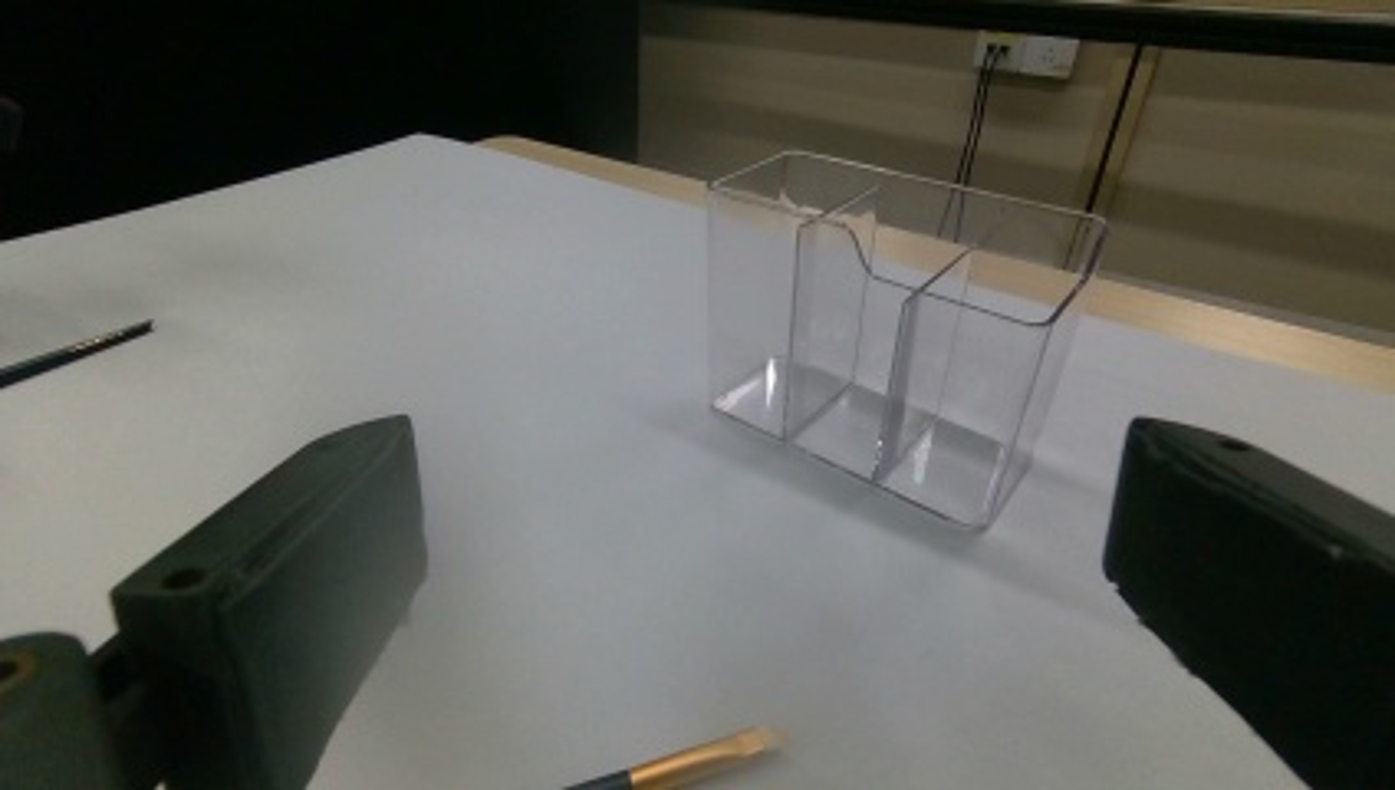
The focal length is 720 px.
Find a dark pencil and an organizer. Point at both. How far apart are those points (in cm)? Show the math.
Dark pencil: at (50, 360), depth ~ 35.4 cm
Organizer: at (903, 314), depth ~ 22.7 cm
Gap in the image plane ~ 38.8 cm
Depth gap = 35.4 - 22.7 = 12.7 cm
Straight-line distance = sqrt(gap in the image plane**2 + depth gap**2) = sqrt(38.8**2 + 12.7**2) = 40.8 cm
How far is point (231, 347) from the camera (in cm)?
36.5
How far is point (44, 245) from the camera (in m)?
0.479
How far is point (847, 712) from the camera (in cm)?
19.7
